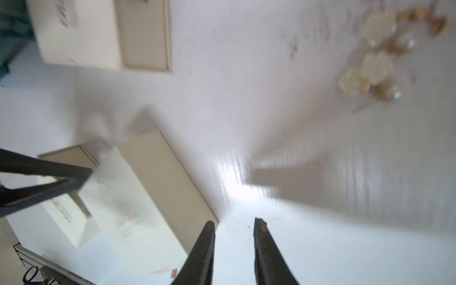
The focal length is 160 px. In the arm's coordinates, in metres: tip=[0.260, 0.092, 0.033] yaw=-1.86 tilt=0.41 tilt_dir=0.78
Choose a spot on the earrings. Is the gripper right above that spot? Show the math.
Earrings: pixel (376, 64)
Spot straight below the gripper: (242, 205)
Gap right in the image ≈ 0.061 m
Gap up in the image ≈ 0.087 m
Image right, in the arm's axes = (cos(yaw), sin(yaw)) = (cos(-1.86), sin(-1.86)) = (-0.285, -0.958)
Image up, in the arm's axes = (-sin(yaw), cos(yaw)) = (0.958, -0.285)
Move = gap right * image right + gap up * image up = 0.061 * (-0.285, -0.958) + 0.087 * (0.958, -0.285) = (0.066, -0.083) m
Target = tip + move = (0.260, 0.092) + (0.066, -0.083) = (0.326, 0.009) m
Distance to move = sqrt(0.066^2 + (-0.083)^2) = 0.106 m
Lined up (within 0.02 m)? 0.106 >= 0.02, so no
